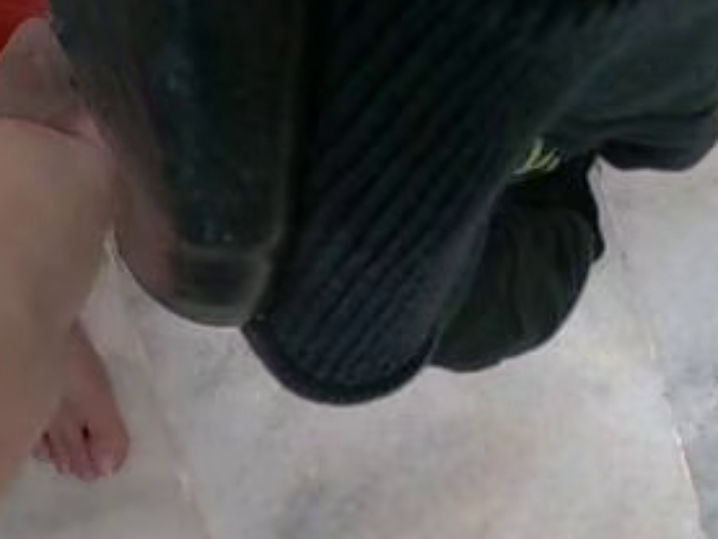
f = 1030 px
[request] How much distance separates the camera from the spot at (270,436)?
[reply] 0.706 m
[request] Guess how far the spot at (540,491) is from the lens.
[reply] 0.684 m
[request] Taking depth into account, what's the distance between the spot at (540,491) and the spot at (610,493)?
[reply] 0.043 m
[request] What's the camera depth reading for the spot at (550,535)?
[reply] 0.686 m
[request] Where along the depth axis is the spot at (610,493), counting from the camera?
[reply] 0.678 m
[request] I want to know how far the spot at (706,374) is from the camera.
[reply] 0.665 m
